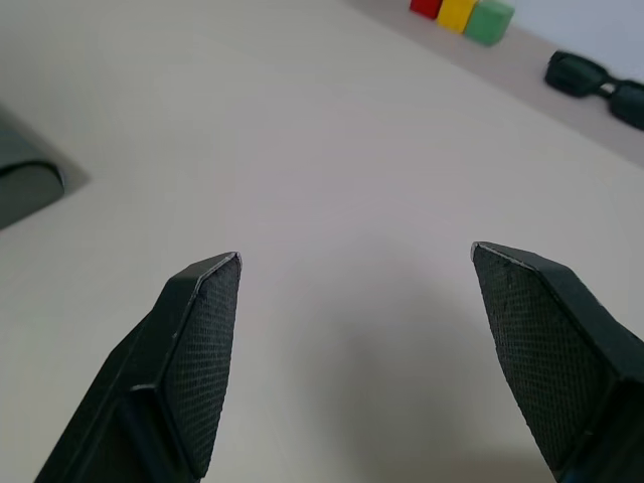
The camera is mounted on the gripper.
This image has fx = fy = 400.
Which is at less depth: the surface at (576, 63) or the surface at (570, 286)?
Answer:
the surface at (570, 286)
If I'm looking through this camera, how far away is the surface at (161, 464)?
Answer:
approximately 6.1 cm
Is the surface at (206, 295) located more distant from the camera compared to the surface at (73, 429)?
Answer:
yes
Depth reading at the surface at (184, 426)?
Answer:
approximately 6.4 cm
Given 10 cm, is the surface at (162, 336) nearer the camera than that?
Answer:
yes
